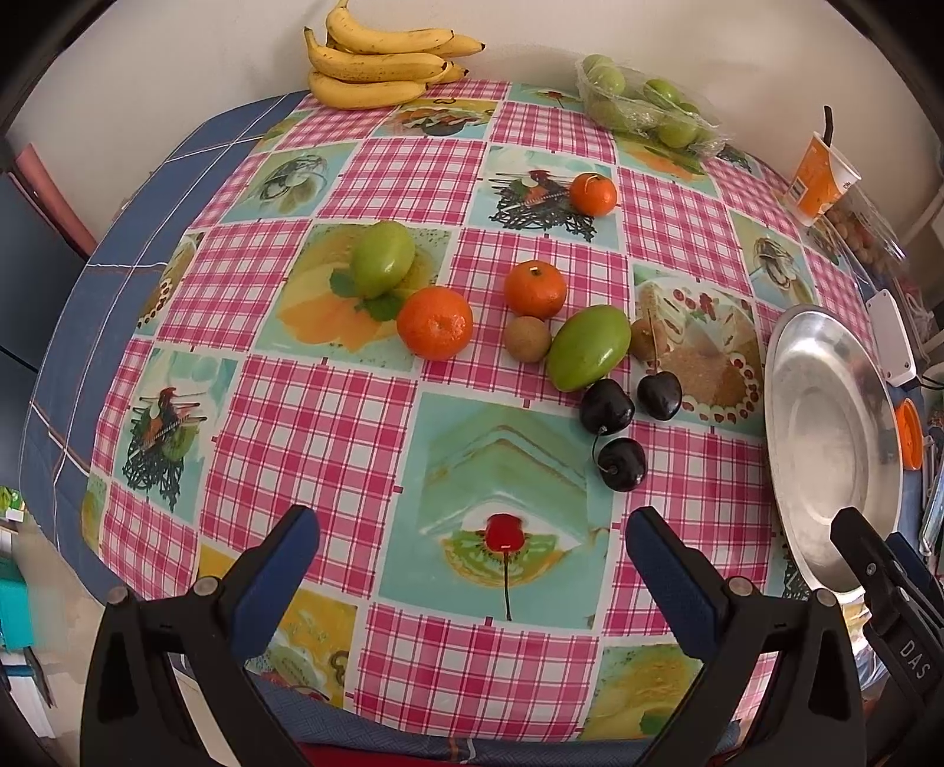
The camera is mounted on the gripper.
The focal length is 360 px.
### Is it untrue that the green fruit located at 591,342 is not right of the tangerine located at 434,320?
yes

### If the tangerine located at 434,320 were exchanged with the green fruit located at 591,342, would the tangerine located at 434,320 have to travel leftward in the camera's view?
no

